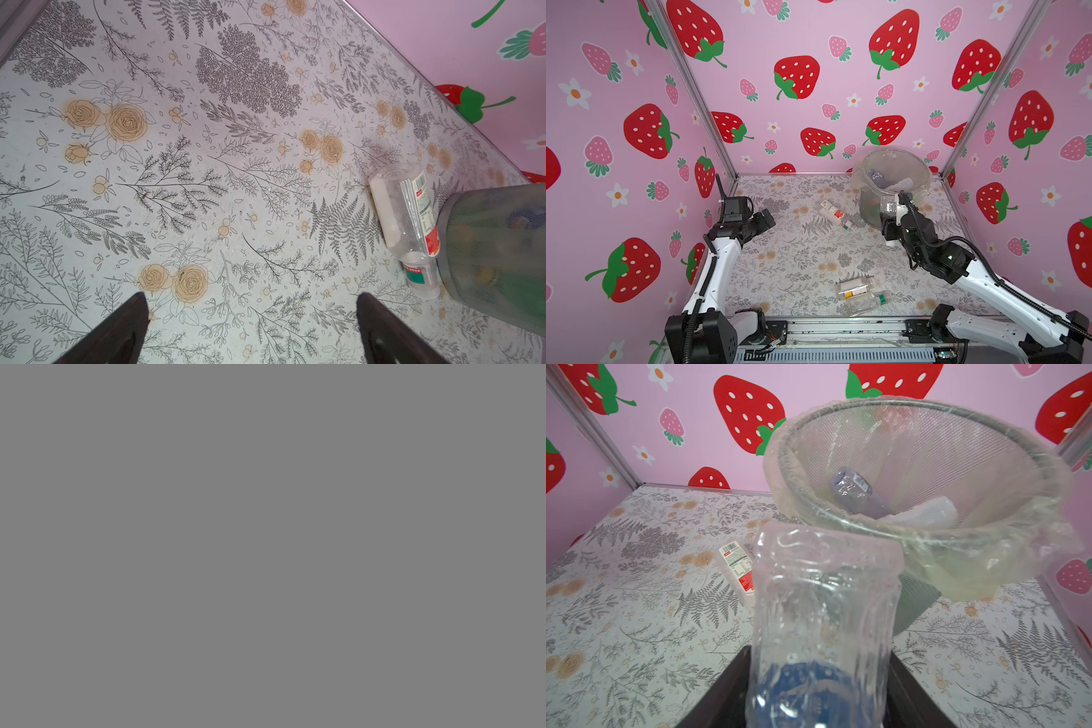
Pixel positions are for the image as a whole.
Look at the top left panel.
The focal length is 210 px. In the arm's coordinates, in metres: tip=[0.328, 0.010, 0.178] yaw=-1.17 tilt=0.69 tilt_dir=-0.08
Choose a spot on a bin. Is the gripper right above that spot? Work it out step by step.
Bin: pixel (504, 246)
Going straight down, the gripper lands at: (199, 248)
Offset right in the picture ~ 0.440 m
Offset up in the picture ~ -0.012 m
Picture right, in the arm's axes = (cos(yaw), sin(yaw)) = (cos(-1.17), sin(-1.17)) = (0.390, -0.921)
Picture up, in the arm's axes = (-sin(yaw), cos(yaw)) = (0.921, 0.390)
Move = offset right * picture right + offset up * picture up = 0.440 * (0.390, -0.921) + (-0.012) * (0.921, 0.390) = (0.161, -0.410) m
New position = tip + move = (0.328, 0.010) + (0.161, -0.410) = (0.489, -0.400) m
Distance to move = sqrt(0.161**2 + (-0.410)**2) = 0.440 m
Lined up (within 0.02 m)? 0.440 >= 0.02, so no
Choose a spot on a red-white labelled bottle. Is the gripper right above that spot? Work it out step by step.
Red-white labelled bottle: pixel (404, 212)
Going straight down, the gripper lands at: (199, 248)
Offset right in the picture ~ 0.274 m
Offset up in the picture ~ 0.036 m
Picture right, in the arm's axes = (cos(yaw), sin(yaw)) = (cos(-1.17), sin(-1.17)) = (0.390, -0.921)
Picture up, in the arm's axes = (-sin(yaw), cos(yaw)) = (0.921, 0.390)
Move = offset right * picture right + offset up * picture up = 0.274 * (0.390, -0.921) + 0.036 * (0.921, 0.390) = (0.140, -0.238) m
New position = tip + move = (0.328, 0.010) + (0.140, -0.238) = (0.468, -0.228) m
Distance to move = sqrt(0.140**2 + (-0.238)**2) = 0.276 m
Lined up (within 0.02 m)? 0.276 >= 0.02, so no
